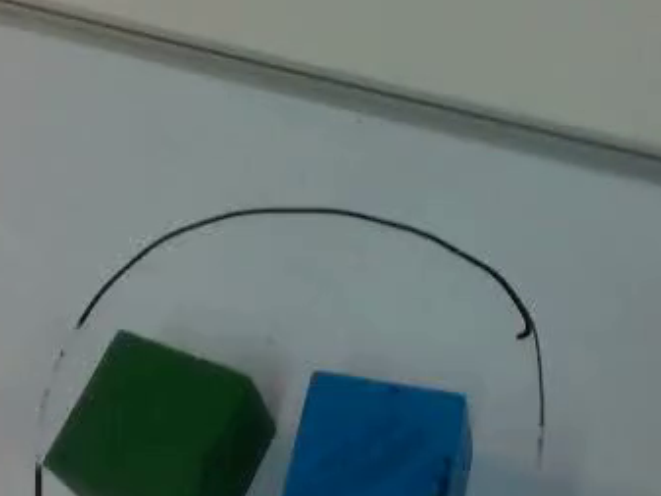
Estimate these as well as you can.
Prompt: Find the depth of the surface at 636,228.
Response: 440 mm

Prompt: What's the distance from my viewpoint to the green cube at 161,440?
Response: 368 mm

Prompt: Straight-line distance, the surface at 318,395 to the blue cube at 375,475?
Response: 32 mm

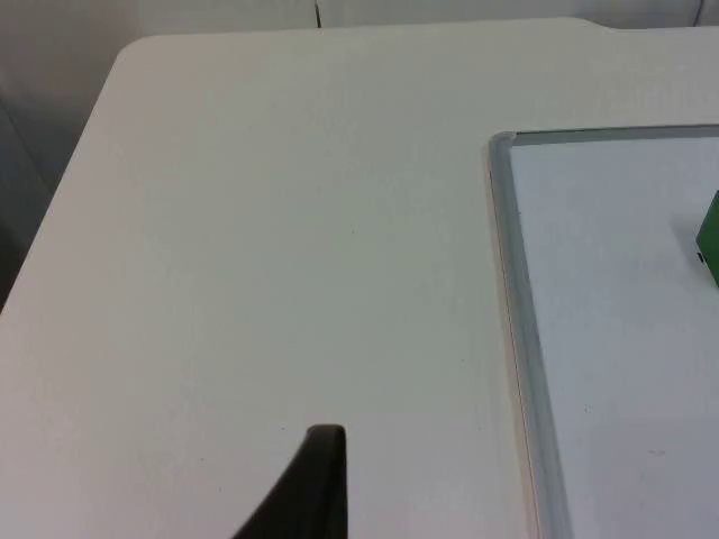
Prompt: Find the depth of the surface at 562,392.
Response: 429 mm

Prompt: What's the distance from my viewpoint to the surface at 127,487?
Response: 406 mm

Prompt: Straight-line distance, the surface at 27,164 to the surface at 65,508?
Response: 623 mm

